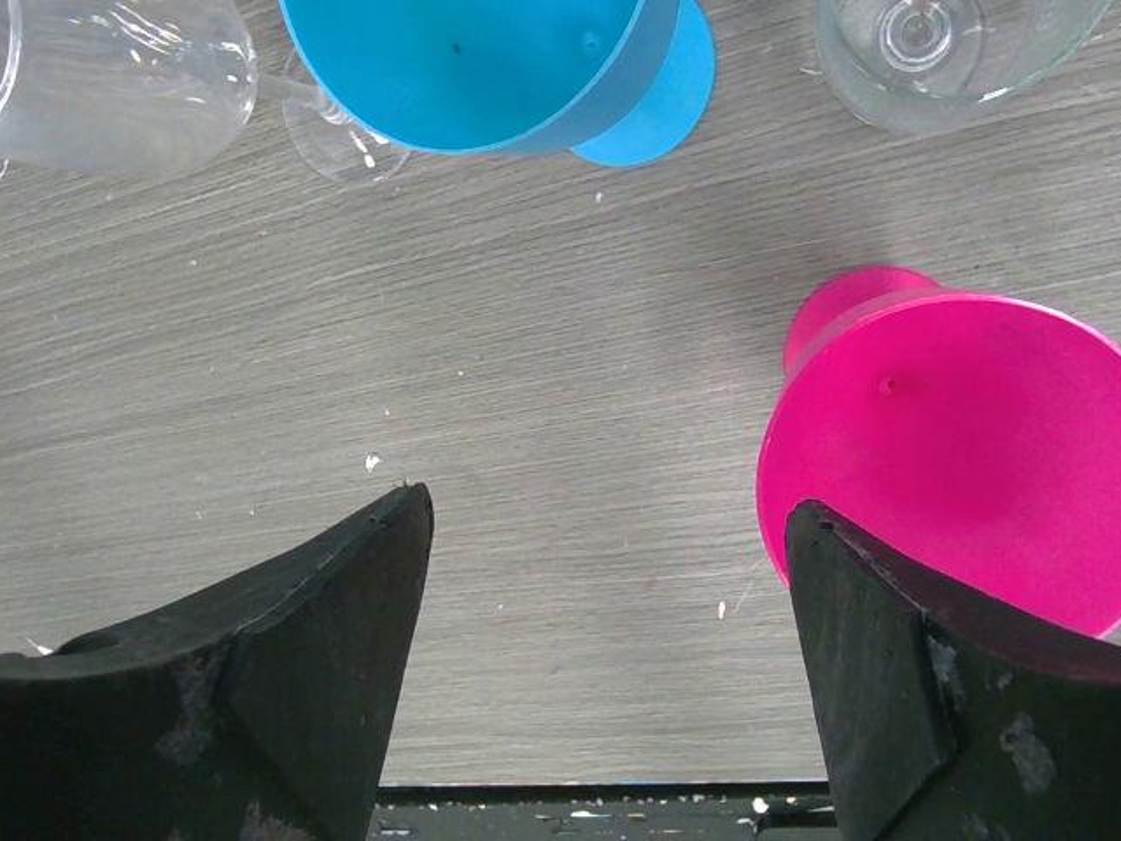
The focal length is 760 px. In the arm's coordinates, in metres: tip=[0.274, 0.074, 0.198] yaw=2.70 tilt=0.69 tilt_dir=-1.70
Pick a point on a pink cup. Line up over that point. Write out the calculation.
Pink cup: pixel (972, 424)
Where the gripper would land: (719, 367)
Gap right in the picture ≈ 0.072 m
Gap up in the picture ≈ 0.013 m, ignoring height (the point only appears below the landing spot because of the viewpoint)
Picture right, in the arm's axes = (cos(yaw), sin(yaw)) = (cos(2.70), sin(2.70)) = (-0.904, 0.427)
Picture up, in the arm's axes = (-sin(yaw), cos(yaw)) = (-0.427, -0.904)
Move = gap right × picture right + gap up × picture up = 0.072 × (-0.904, 0.427) + 0.013 × (-0.427, -0.904) = (-0.071, 0.019) m
Goal = tip + move = (0.274, 0.074) + (-0.071, 0.019) = (0.203, 0.093) m
Length of the move = √((-0.071)² + 0.019²) = 0.073 m
Lined up already (within 0.02 m)? 0.073 ≥ 0.02, so no
